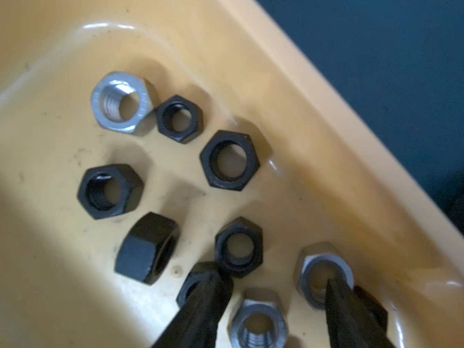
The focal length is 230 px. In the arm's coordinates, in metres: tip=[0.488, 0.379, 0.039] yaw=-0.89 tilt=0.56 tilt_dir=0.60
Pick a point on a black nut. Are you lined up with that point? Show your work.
Black nut: pixel (92, 197)
Spot straight below the gripper: (266, 286)
Error right in the picture ~ -0.074 m
Error up in the picture ~ 0.037 m
Picture right, in the arm's axes = (cos(yaw), sin(yaw)) = (cos(-0.89), sin(-0.89)) = (0.629, -0.777)
Picture up, in the arm's axes = (-sin(yaw), cos(yaw)) = (0.777, 0.629)
Move = error right * picture right + error up * picture up = -0.074 * (0.629, -0.777) + 0.037 * (0.777, 0.629) = (-0.018, 0.081) m
Target = tip + move = (0.488, 0.379) + (-0.018, 0.081) = (0.470, 0.460) m
Length of the move = sqrt((-0.018)**2 + 0.081**2) = 0.083 m
Lined up (within 0.02 m)? 0.083 >= 0.02, so no
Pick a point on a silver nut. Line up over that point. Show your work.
Silver nut: pixel (321, 263)
Spot straight below the gripper: (266, 286)
Error right in the picture ~ 0.024 m
Error up in the picture ~ 0.010 m
Picture right, in the arm's axes = (cos(yaw), sin(yaw)) = (cos(-0.89), sin(-0.89)) = (0.629, -0.777)
Picture up, in the arm's axes = (-sin(yaw), cos(yaw)) = (0.777, 0.629)
Move = error right * picture right + error up * picture up = 0.024 * (0.629, -0.777) + 0.010 * (0.777, 0.629) = (0.023, -0.012) m
Target = tip + move = (0.488, 0.379) + (0.023, -0.012) = (0.511, 0.367) m
Length of the move = sqrt(0.023**2 + (-0.012)**2) = 0.026 m
Lined up already (within 0.02 m)? 0.026 >= 0.02, so no
